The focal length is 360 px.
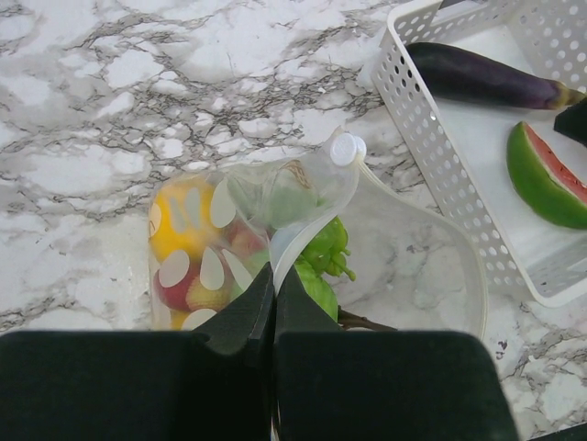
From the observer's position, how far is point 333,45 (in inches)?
15.94

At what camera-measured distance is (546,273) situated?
377mm

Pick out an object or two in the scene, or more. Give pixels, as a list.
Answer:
- zip-top bag (276, 197)

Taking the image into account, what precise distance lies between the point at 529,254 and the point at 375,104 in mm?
234

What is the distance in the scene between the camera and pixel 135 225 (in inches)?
13.71

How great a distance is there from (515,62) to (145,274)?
476 millimetres

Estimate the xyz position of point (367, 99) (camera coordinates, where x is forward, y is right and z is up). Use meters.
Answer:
(0.398, 0.079, 0.139)

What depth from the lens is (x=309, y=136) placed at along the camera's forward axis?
383 mm

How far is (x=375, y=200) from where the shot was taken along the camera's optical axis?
0.37m

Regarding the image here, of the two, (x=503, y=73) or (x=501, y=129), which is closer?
(x=503, y=73)

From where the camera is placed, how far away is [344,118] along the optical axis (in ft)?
1.28

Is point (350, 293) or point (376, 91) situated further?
point (376, 91)

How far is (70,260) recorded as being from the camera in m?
0.34

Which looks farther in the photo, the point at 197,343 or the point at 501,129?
the point at 501,129

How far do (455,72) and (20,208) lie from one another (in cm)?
44.7

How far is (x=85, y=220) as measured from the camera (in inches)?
13.55

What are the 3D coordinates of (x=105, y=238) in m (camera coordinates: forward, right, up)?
(0.343, -0.184, -0.013)

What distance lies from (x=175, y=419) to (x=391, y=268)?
354mm
